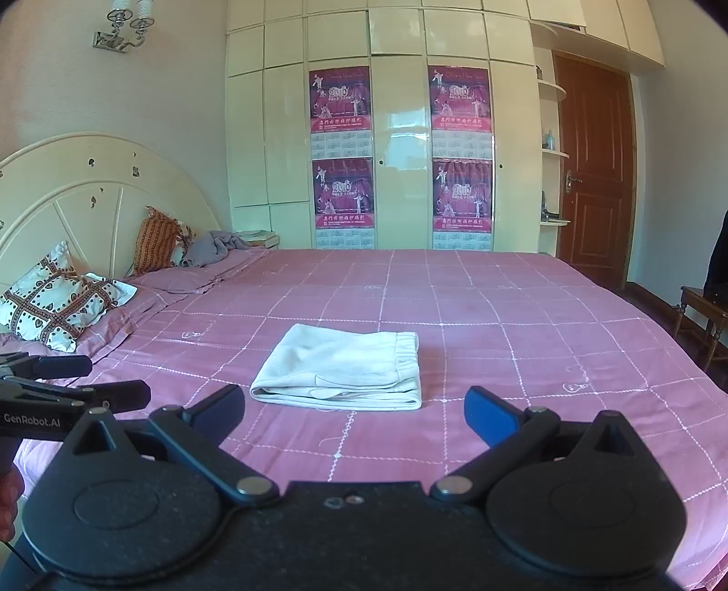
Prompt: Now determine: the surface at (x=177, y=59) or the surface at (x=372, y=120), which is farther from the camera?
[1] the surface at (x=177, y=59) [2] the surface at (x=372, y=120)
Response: [2]

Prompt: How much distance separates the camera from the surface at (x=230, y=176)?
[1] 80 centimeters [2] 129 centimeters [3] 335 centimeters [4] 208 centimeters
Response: [4]

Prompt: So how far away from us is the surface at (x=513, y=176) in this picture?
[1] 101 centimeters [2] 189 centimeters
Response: [2]

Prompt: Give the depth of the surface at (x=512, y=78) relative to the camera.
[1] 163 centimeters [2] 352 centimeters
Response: [1]

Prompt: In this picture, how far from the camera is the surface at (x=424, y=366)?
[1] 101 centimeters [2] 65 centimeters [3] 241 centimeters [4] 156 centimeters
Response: [2]

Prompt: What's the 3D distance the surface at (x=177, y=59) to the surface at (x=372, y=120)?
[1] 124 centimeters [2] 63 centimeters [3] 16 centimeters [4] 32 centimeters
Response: [1]

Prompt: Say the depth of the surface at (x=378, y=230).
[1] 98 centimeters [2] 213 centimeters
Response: [2]

